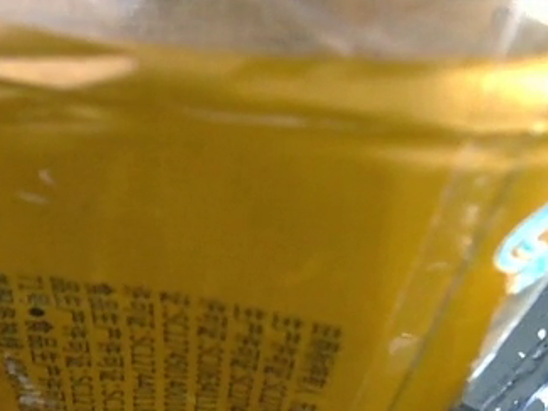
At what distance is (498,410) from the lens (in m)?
0.358

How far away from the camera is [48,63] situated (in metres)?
0.046

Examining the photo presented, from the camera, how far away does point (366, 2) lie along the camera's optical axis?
0.049 metres

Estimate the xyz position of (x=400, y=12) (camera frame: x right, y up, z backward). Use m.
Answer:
(0.009, 0.013, -0.049)

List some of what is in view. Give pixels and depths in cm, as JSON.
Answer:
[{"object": "bottle", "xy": [194, 260], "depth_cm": 5.2}]

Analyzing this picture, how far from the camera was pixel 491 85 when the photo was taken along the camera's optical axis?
0.162 ft

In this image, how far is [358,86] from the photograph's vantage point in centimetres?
4.8

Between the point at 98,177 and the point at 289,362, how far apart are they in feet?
0.078

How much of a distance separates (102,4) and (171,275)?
0.021m

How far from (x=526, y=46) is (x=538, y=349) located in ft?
1.164

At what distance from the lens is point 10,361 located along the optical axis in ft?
0.193

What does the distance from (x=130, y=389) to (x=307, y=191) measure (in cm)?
2.6

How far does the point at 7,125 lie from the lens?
0.154ft

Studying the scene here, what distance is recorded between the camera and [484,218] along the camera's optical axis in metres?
0.054

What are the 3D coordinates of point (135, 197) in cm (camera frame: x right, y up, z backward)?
(-1.0, 0.1, -4.9)
